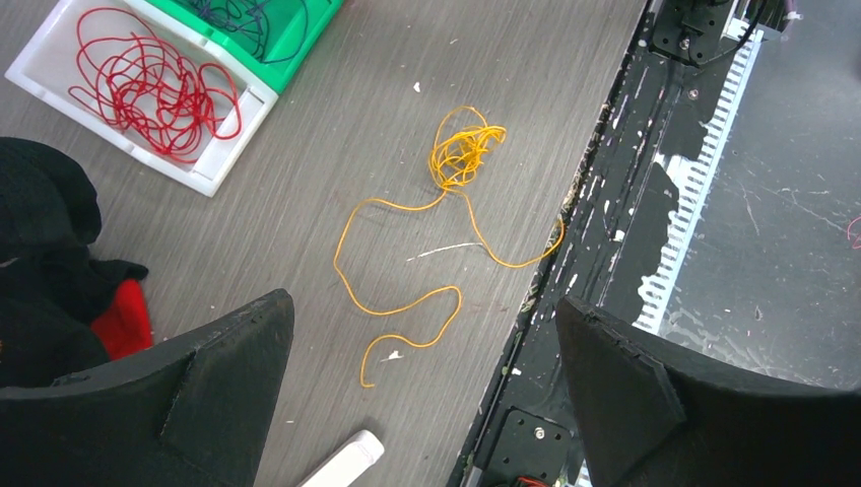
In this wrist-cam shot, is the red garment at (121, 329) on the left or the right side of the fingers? left
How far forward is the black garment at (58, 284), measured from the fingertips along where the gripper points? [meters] roughly 0.148 meters
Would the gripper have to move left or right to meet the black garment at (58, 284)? left
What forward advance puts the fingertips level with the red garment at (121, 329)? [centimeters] roughly 12.6 centimeters
